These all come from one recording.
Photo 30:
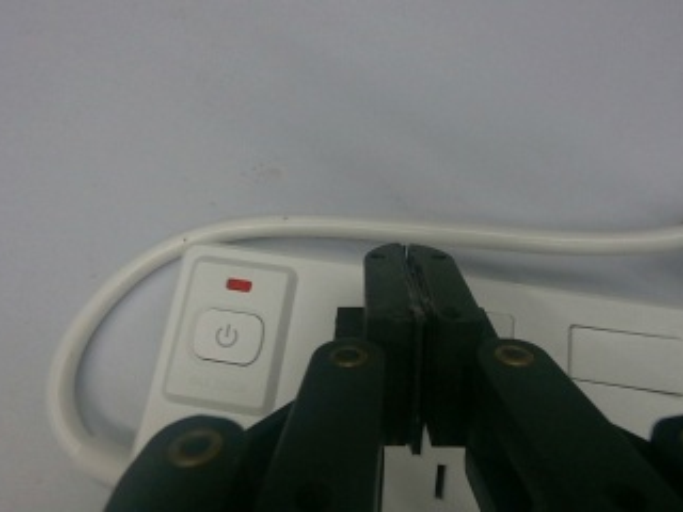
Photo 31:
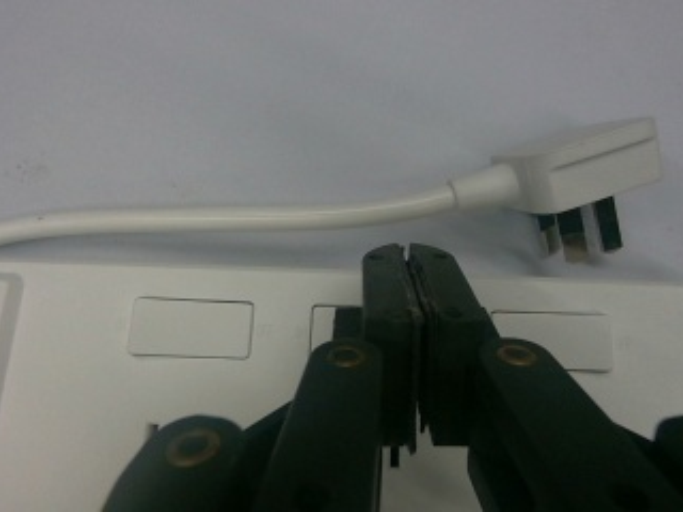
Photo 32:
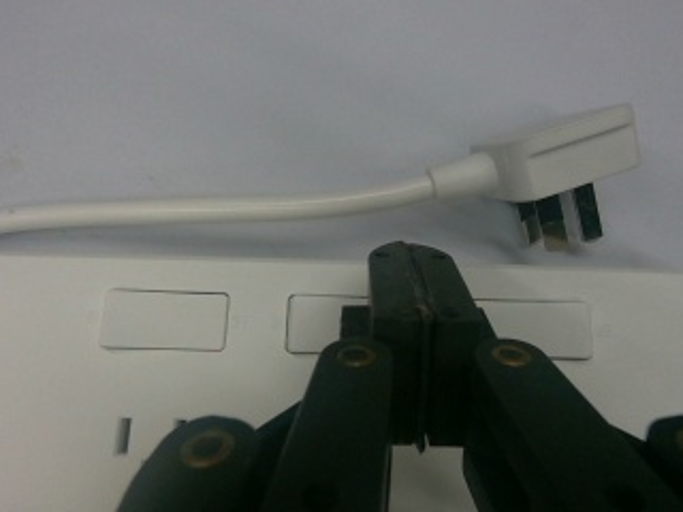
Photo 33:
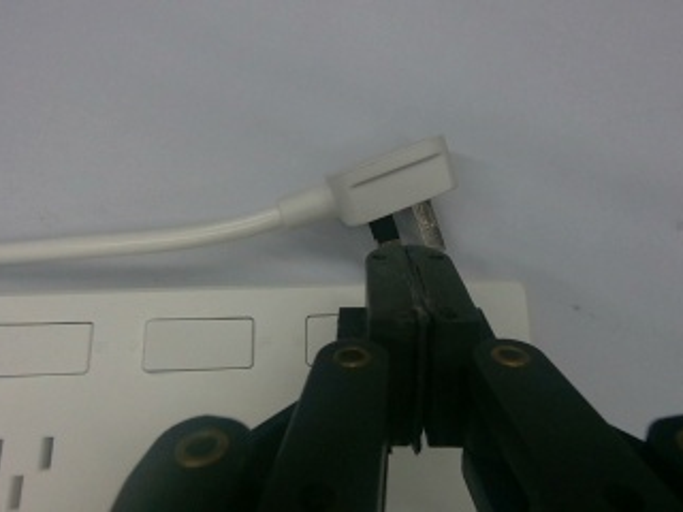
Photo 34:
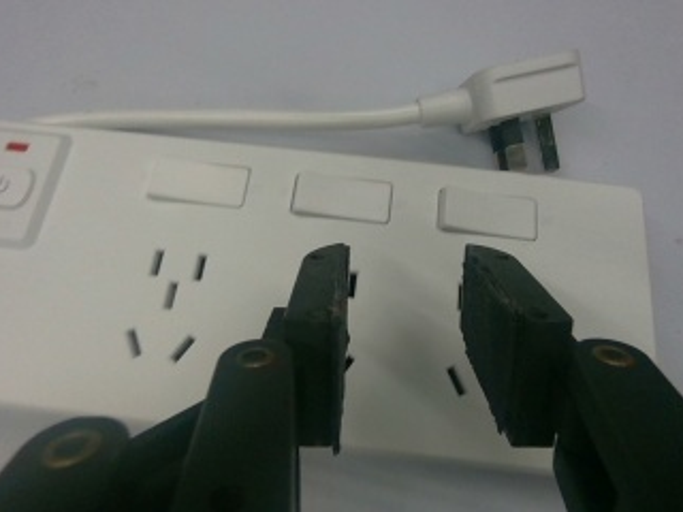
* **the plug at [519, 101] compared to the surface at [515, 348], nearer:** surface at [515, 348]
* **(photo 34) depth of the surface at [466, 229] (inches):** 5.3
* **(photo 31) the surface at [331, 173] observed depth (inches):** 5.9
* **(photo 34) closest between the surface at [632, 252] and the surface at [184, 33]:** surface at [632, 252]
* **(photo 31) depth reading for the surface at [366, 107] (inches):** 6.0
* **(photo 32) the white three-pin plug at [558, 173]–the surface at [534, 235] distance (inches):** 1.2
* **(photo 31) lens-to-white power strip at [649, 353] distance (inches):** 4.3
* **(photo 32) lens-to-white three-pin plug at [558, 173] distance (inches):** 4.4
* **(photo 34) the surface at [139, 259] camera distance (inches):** 5.4
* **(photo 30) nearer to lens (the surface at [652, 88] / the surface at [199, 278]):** surface at [199, 278]
